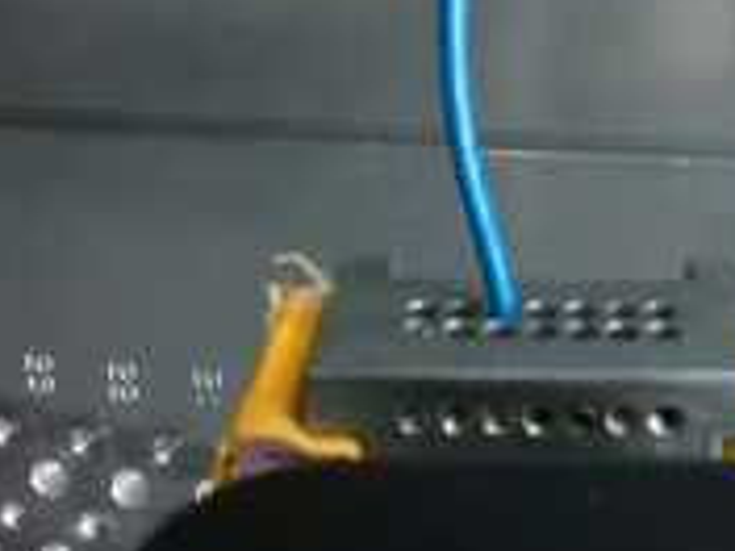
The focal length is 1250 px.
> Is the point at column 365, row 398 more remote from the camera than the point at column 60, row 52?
no
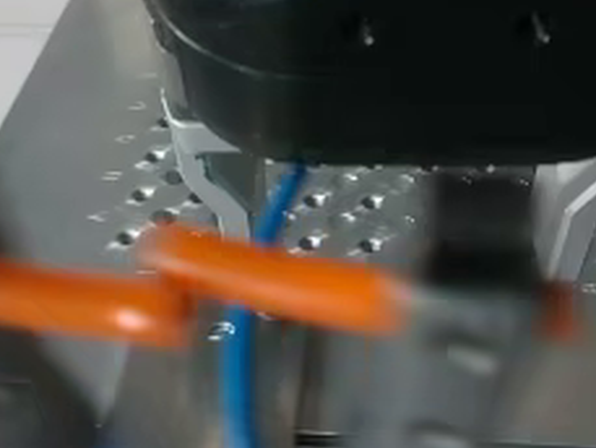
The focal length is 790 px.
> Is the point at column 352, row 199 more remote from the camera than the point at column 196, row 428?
yes
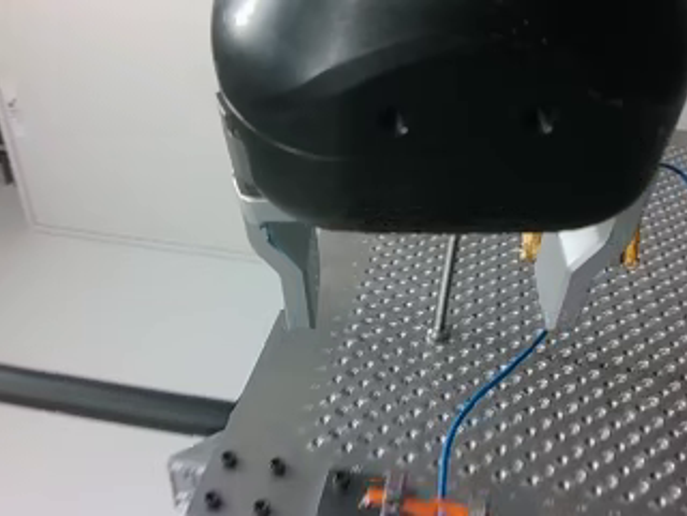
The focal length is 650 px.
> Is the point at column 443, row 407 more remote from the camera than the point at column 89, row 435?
no
